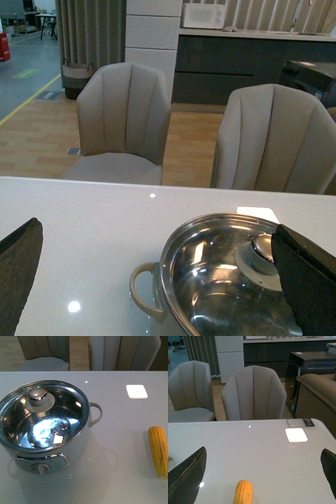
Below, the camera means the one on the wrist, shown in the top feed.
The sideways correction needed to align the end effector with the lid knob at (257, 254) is 0.13 m to the right.
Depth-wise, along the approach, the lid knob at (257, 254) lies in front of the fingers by 0.14 m.
